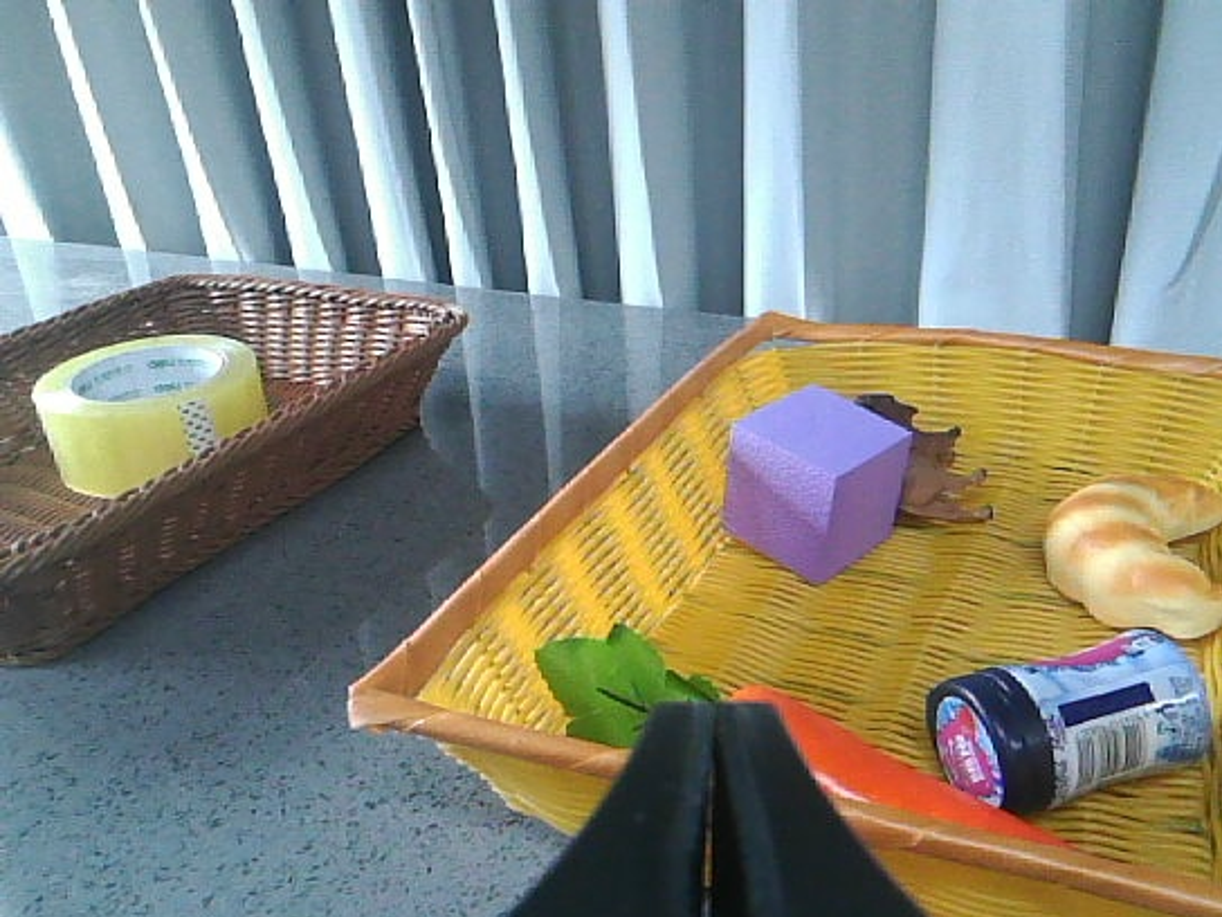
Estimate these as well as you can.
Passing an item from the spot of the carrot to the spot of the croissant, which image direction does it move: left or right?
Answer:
right
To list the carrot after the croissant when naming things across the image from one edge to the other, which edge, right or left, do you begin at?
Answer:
right
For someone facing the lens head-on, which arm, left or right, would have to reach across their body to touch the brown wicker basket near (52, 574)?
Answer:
left
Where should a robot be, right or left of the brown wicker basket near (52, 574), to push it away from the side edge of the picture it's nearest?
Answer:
left
